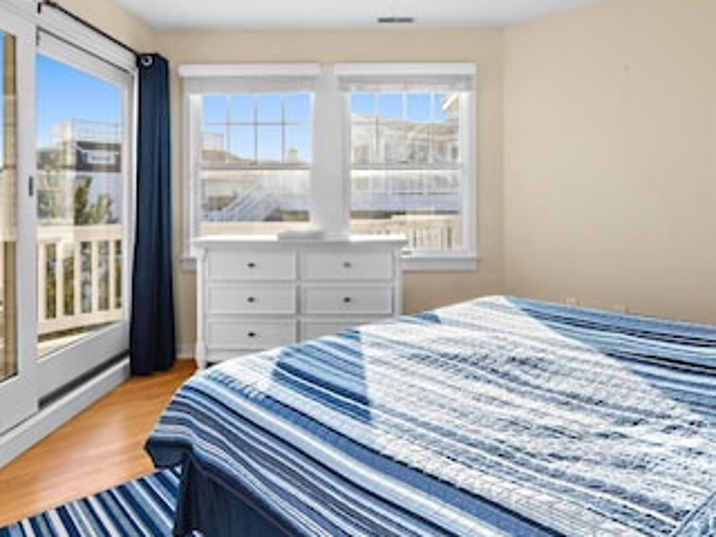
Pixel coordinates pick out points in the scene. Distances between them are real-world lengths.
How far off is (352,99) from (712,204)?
243 cm

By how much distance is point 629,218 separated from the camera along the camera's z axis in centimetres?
370

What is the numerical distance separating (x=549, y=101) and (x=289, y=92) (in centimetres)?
184

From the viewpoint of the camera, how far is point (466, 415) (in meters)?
1.51

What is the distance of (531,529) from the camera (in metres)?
1.06

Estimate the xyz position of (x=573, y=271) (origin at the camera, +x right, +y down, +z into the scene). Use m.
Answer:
(1.46, 0.00, 4.00)

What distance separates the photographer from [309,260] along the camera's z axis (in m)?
3.90

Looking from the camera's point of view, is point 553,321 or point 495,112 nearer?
point 553,321

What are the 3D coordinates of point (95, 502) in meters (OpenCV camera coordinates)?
(-1.02, 0.89, 2.45)

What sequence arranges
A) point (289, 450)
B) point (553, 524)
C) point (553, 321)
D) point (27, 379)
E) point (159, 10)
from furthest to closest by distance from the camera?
point (159, 10) → point (27, 379) → point (553, 321) → point (289, 450) → point (553, 524)

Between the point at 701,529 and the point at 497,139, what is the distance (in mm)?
3555

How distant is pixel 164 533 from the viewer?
2.21m

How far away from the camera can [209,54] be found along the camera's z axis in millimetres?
4172

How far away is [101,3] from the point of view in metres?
3.43

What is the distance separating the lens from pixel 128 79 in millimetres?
3923

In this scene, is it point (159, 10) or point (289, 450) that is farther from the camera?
point (159, 10)

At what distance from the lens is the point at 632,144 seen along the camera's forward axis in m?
3.62

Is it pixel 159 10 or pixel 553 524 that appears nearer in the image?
pixel 553 524

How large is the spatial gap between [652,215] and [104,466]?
3.28m

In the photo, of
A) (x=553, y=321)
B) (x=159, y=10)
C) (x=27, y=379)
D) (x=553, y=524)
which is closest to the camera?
(x=553, y=524)

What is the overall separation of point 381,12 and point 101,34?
68.5 inches

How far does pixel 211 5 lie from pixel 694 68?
2.95 m

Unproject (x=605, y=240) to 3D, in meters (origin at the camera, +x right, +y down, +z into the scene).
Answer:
(1.61, -0.20, 3.84)
